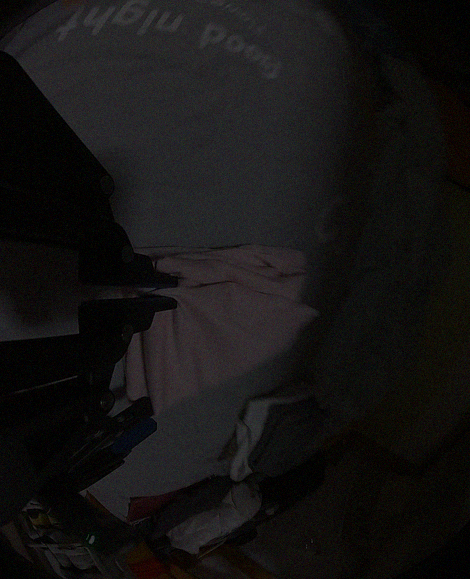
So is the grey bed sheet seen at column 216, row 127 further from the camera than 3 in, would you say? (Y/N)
Y
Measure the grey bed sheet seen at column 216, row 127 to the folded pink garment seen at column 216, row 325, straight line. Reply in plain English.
Going straight from the grey bed sheet seen at column 216, row 127 to the folded pink garment seen at column 216, row 325 covers 6.2 in.
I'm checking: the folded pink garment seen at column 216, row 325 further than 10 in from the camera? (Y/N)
N
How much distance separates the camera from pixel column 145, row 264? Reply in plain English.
Pixel column 145, row 264 is at a depth of 3.6 in.
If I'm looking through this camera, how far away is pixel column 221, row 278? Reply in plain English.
Pixel column 221, row 278 lies at roughly 6.0 in from the camera.
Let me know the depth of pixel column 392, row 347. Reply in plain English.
The distance from the camera to pixel column 392, row 347 is 25.0 in.
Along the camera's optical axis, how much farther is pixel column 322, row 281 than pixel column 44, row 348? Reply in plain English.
Relative to pixel column 44, row 348, pixel column 322, row 281 is further back by 13.4 in.
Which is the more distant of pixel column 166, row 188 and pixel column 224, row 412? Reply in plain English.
From the camera's viewpoint, the farther of pixel column 166, row 188 and pixel column 224, row 412 is pixel column 224, row 412.
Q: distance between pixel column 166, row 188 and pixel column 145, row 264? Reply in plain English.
The Euclidean distance from pixel column 166, row 188 to pixel column 145, row 264 measures 3.3 in.
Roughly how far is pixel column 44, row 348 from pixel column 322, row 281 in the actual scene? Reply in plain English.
A straight line from pixel column 44, row 348 to pixel column 322, row 281 would be 15.9 in long.
